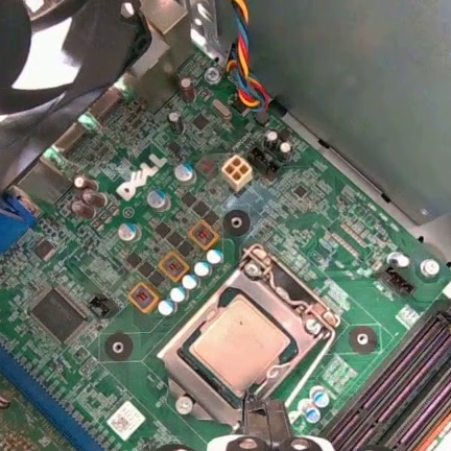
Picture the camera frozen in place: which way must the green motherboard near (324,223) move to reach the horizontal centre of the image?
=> left
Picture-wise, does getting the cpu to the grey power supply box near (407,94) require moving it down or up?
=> up
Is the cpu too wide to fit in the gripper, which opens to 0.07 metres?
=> nope
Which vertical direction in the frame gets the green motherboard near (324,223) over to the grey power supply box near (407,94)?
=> up
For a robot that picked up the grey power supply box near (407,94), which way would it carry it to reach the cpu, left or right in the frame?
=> left
